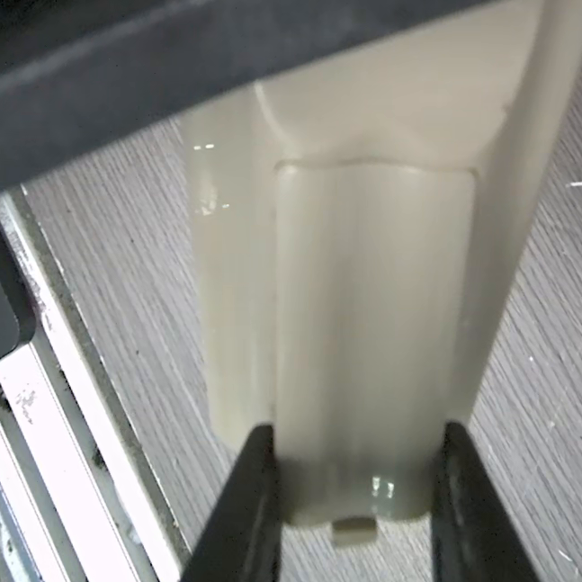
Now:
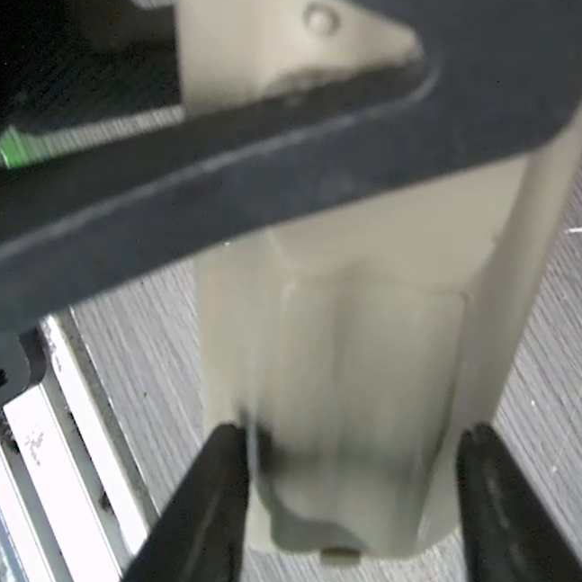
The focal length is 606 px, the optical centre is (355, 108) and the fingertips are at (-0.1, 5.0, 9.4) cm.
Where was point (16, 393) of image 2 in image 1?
[6, 352]
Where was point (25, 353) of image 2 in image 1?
[13, 310]
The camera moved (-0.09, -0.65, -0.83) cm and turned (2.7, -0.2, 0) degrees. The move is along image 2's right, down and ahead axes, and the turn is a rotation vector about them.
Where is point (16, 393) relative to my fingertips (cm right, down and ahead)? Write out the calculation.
Same point in image 1: (6, 352)
Lens distortion: small
Corrected for the turn = (6, 352) rotated by (-2.7, 0.2, 0) degrees = (2, 385)
Shift in x = 2 - 16 = -14 px
Pixels from centre = 2 - 355 = -353 px
Depth = (focal length * move right - pixels from centre * move ahead) / shift = (606 * (-0.09) - (-353) * (-0.83)) / (-14) = (-54.54 - 292.99) / (-14) = -347.53 / (-14) = 24.8 cm
Right of the camera ≈ -13.8 cm
Down from the camera ≈ 10.9 cm
From the fingertips = (right, down, depth) - fingertips = (-13.8, 10.9, 24.8) - (-0.1, 5.0, 9.4) = (-13.7, 5.9, 15.4) cm
Would the fingertips close on that exact spot? no
